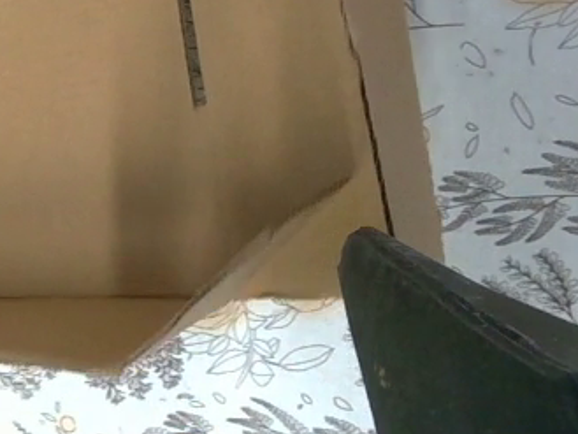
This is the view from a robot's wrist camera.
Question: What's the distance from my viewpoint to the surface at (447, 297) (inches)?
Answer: 4.4 in.

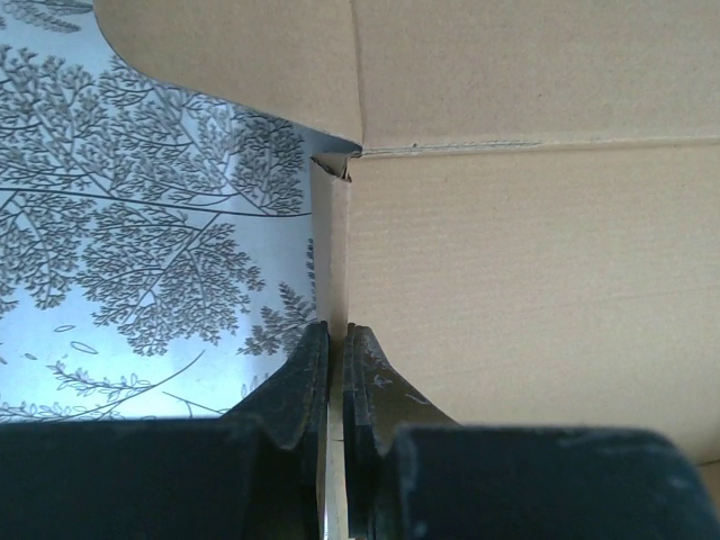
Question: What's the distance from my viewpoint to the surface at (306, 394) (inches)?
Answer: 3.5 in.

